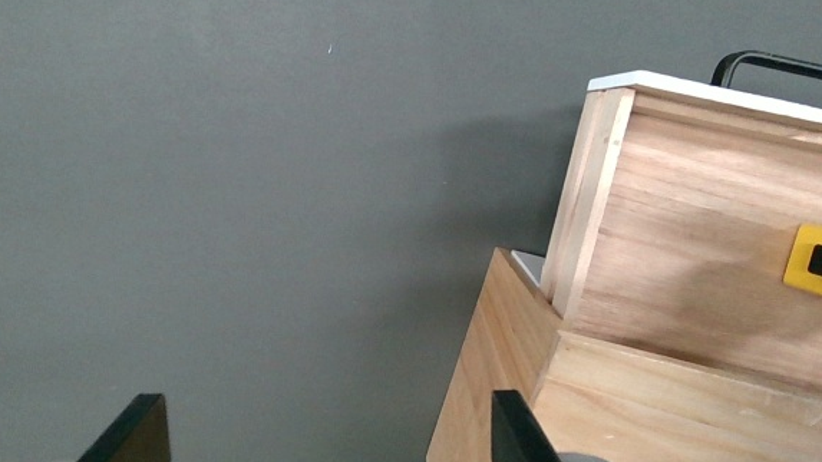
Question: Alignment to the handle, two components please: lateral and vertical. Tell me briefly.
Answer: 30.3 centimetres right and 14.9 centimetres up, then it's aligned.

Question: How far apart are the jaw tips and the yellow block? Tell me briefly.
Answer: Approximately 43.4 centimetres.

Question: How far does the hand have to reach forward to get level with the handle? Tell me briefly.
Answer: Roughly 23.4 centimetres ahead of the tips.

